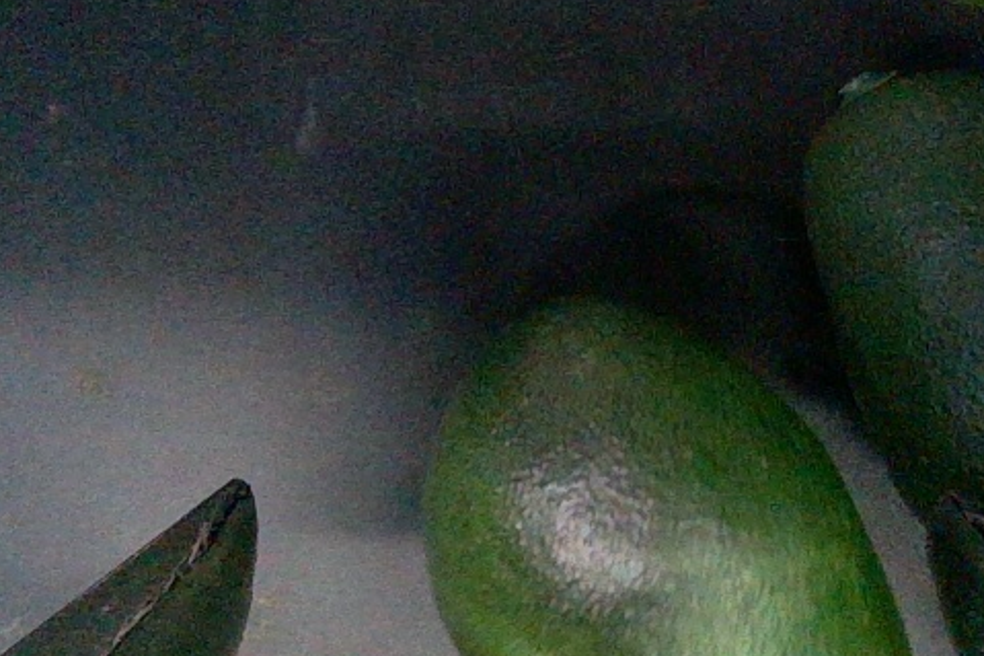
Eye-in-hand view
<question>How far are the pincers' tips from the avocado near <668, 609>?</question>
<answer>1.7 cm</answer>
